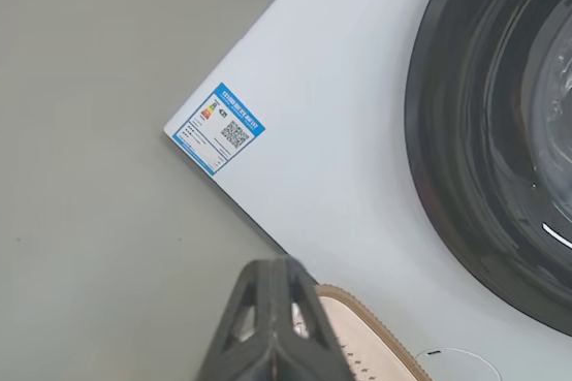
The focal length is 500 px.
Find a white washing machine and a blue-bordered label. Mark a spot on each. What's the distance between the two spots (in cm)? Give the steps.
White washing machine: pixel (569, 118), depth ≈ 45.5 cm
Blue-bordered label: pixel (221, 128), depth ≈ 58.4 cm
Gap in the image plane ≈ 33.4 cm
Depth gap = 58.4 - 45.5 = 12.9 cm
Distance = √(gap in the image plane² + depth gap²) = √(33.4² + 12.9²) = 35.8 cm
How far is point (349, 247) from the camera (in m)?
0.614
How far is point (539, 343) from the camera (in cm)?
59.2
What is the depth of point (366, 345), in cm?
55.0
